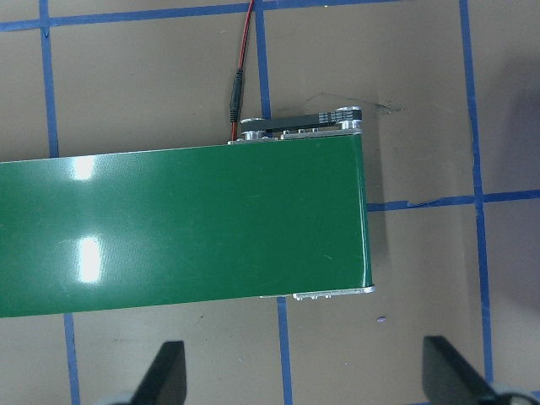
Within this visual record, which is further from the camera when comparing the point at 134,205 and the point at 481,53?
the point at 481,53

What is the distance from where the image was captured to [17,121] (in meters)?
0.439

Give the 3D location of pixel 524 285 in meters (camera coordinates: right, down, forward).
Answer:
(0.297, 0.102, 0.462)

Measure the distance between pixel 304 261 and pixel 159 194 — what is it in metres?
0.156

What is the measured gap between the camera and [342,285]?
0.385 m

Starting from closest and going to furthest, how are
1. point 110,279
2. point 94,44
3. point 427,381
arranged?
point 427,381 → point 110,279 → point 94,44

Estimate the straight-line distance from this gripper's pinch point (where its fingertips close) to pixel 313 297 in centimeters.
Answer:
23.3

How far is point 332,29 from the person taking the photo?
449 mm

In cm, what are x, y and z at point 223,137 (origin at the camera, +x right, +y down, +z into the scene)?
(-6.0, -7.2, 44.8)

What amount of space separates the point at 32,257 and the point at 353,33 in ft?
1.366

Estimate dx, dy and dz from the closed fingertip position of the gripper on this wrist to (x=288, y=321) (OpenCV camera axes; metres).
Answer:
(0.004, 0.082, 0.295)

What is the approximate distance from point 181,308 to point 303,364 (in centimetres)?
15.6

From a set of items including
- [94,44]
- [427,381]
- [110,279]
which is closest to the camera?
[427,381]

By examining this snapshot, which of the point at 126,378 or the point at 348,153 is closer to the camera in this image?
the point at 348,153

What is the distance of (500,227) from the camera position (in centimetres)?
45.9

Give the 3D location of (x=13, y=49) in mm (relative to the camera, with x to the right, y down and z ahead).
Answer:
(-296, -171, 439)

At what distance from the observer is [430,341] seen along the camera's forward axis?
141 millimetres

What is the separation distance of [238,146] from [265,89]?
0.105 meters

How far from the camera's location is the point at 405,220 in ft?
1.497

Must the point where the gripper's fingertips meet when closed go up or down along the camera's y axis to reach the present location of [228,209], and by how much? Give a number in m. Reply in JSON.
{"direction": "up", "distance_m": 0.051}

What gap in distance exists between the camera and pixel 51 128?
1.447 feet

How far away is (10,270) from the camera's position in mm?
375

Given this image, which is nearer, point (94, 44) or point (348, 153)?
point (348, 153)

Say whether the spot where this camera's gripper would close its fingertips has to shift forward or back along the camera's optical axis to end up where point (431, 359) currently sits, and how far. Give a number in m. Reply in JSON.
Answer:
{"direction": "back", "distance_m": 0.023}

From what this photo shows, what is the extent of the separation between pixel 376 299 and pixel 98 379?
33.7cm

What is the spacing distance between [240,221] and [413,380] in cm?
28.7

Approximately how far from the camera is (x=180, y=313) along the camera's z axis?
0.451 meters
